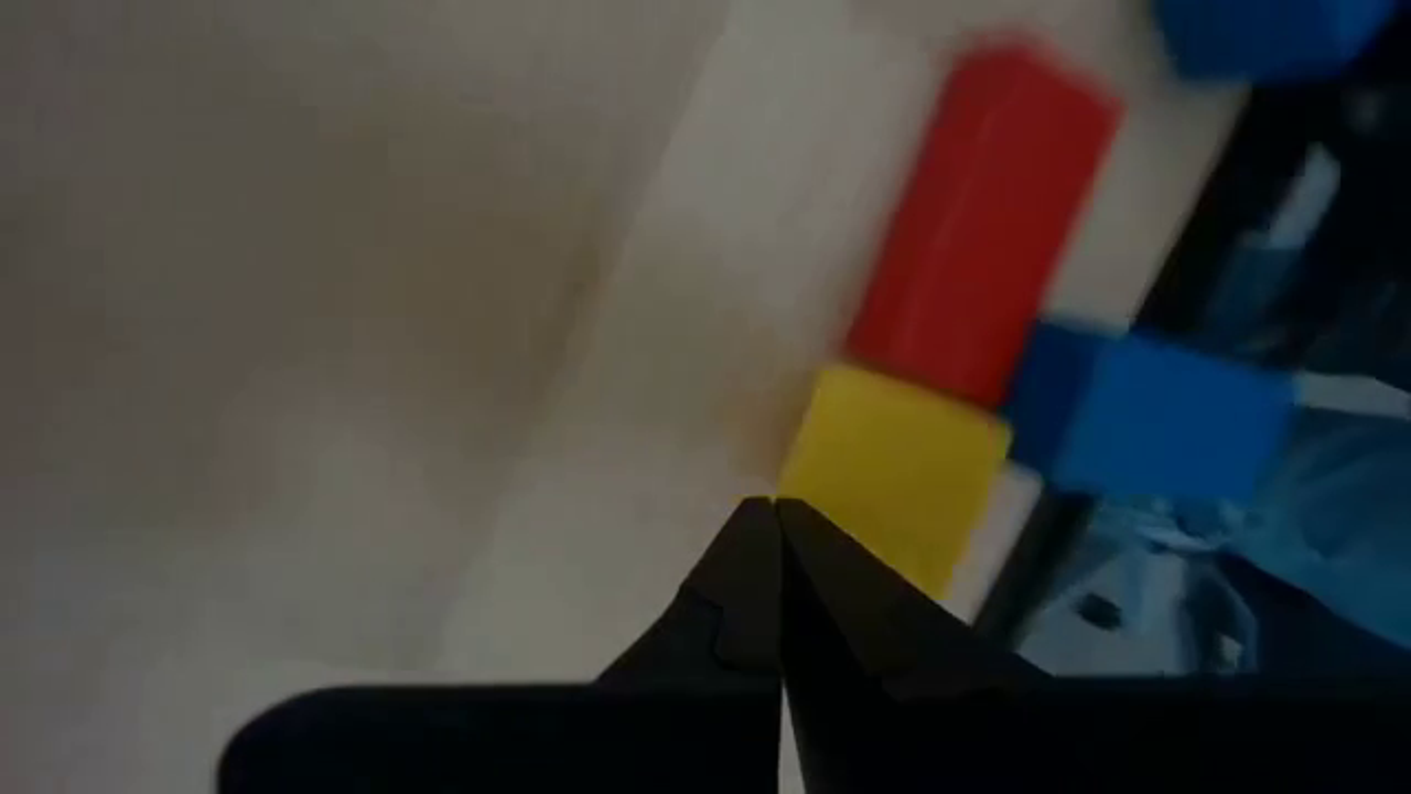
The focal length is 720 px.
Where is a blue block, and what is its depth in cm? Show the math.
Position in the image: (1143, 420)
Edges: (1137, 494), (1158, 341)
Size in pixels = sqrt((1158 - 1137)^2 + (494 - 341)^2) = 154 px
True size ≈ 3.1 cm
Distance = focal length * true size / size in pixels = 720 * 3.1 / 154 = 14.5 cm
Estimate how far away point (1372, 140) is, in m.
0.15
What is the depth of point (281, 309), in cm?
10.8
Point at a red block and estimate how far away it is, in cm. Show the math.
Position in the image: (1021, 133)
Edges: (916, 379), (1051, 58)
Size in pixels = sqrt((1051 - 916)^2 + (379 - 58)^2) = 348 px
True size ≈ 6.2 cm
Distance = focal length * true size / size in pixels = 720 * 6.2 / 348 = 12.8 cm
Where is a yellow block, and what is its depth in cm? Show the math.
Position in the image: (894, 464)
Edges: (797, 440), (981, 513)
Size in pixels = sqrt((981 - 797)^2 + (513 - 440)^2) = 198 px
True size ≈ 3.7 cm
Distance = focal length * true size / size in pixels = 720 * 3.7 / 198 = 13.5 cm
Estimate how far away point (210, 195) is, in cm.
10.1
